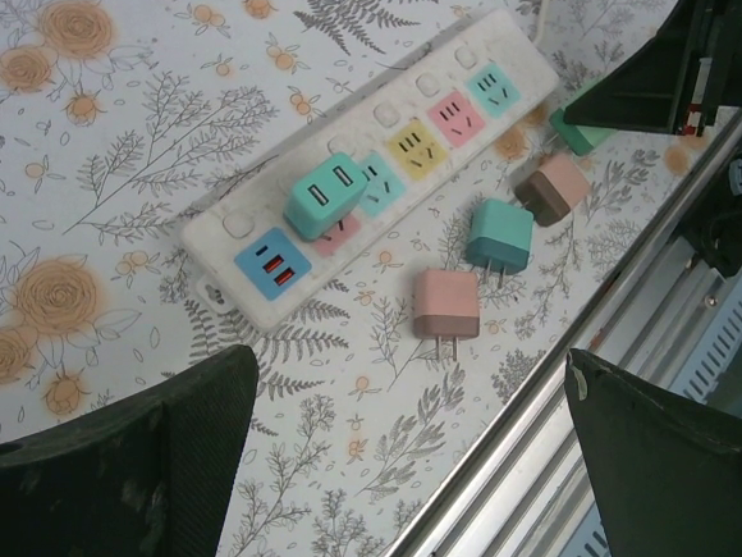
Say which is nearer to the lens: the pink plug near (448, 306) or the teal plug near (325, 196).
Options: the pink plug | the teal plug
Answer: the teal plug
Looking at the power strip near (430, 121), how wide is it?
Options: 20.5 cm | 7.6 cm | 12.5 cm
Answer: 7.6 cm
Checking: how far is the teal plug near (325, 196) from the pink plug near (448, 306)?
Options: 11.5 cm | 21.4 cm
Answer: 11.5 cm
